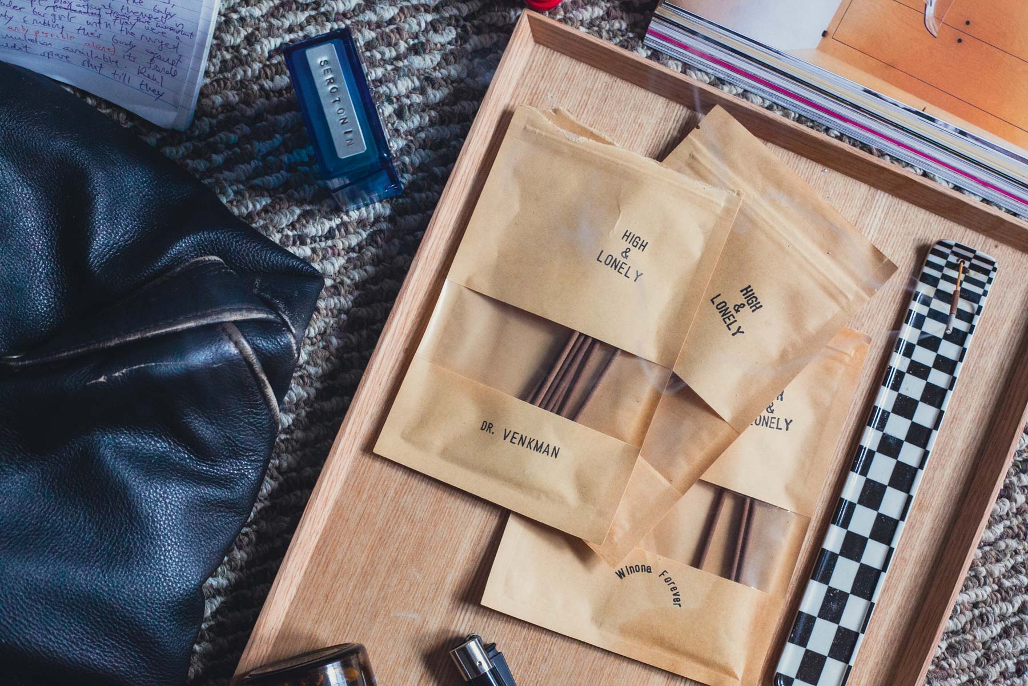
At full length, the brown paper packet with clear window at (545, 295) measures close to 19.3 cm.
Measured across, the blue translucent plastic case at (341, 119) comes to 3.8 cm.
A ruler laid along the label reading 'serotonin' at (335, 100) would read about 6.1 cm.
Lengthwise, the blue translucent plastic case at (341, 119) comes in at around 9.4 cm.
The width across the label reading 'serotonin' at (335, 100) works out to 1.6 cm.
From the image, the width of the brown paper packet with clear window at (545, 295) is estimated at 12.2 cm.
